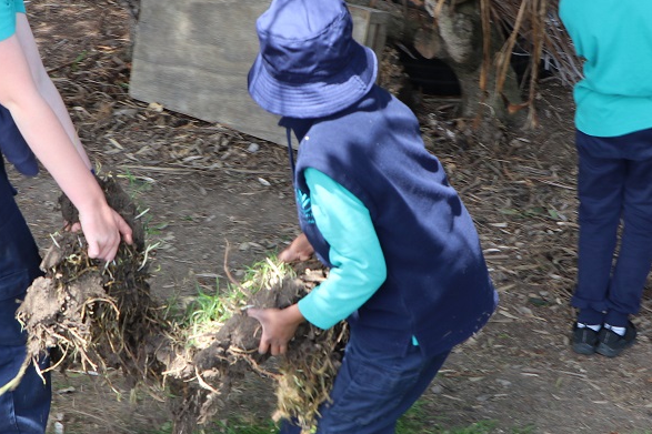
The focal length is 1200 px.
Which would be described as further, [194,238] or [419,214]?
[194,238]

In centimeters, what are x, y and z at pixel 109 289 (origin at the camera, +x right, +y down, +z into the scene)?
(-58, 19, 316)

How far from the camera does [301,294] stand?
311 cm

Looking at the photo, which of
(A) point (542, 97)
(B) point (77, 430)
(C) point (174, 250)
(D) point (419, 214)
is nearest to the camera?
(D) point (419, 214)

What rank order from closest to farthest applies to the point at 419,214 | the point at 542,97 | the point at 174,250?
the point at 419,214 < the point at 174,250 < the point at 542,97

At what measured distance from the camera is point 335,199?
2726 mm

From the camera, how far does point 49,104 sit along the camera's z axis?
3011mm

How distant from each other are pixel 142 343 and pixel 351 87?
1040 mm

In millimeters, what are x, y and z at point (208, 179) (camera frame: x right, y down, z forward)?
(-549, -176, 5554)

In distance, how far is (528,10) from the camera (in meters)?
5.04

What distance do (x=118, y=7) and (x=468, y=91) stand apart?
2574 mm

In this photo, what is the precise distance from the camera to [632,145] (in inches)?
163

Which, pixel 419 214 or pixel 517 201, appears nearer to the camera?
pixel 419 214

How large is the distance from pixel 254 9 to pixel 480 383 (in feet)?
7.42

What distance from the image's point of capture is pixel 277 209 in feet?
17.4

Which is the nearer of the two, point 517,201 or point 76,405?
point 76,405

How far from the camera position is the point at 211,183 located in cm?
551

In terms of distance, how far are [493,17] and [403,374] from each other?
2.71 m

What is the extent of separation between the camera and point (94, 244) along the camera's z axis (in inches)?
117

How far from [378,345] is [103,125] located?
3.34 meters

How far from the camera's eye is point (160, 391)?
3.37m

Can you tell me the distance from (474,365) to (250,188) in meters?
1.63

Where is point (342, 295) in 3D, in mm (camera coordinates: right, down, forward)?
(37, 183, 2798)
